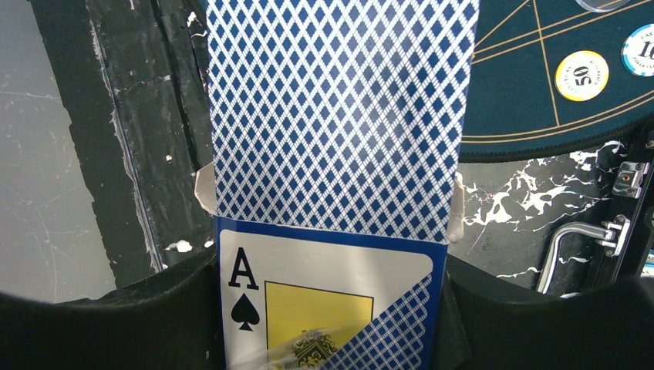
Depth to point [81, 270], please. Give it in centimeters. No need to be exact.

roughly 35 centimeters

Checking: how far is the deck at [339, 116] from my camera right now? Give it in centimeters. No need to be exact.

roughly 8 centimeters

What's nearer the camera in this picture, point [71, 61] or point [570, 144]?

point [570, 144]

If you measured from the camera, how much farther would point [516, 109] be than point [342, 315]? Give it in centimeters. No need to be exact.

roughly 19 centimeters

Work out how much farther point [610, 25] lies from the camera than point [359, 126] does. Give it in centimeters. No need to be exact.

roughly 19 centimeters

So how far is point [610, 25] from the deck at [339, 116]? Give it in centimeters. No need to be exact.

roughly 31 centimeters

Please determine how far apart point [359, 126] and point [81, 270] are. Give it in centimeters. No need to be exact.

roughly 40 centimeters

